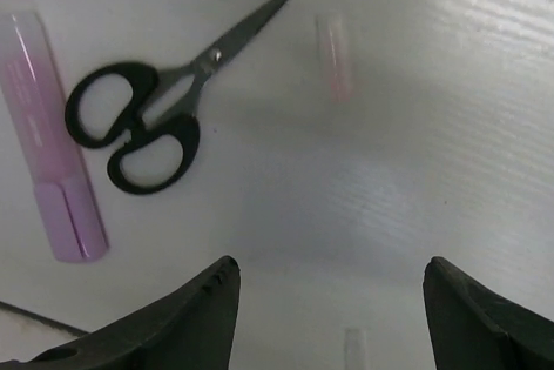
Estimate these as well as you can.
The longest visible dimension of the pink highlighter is 4.5 in.
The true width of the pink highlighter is 0.8 in.
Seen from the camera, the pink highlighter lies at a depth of 7.5 in.
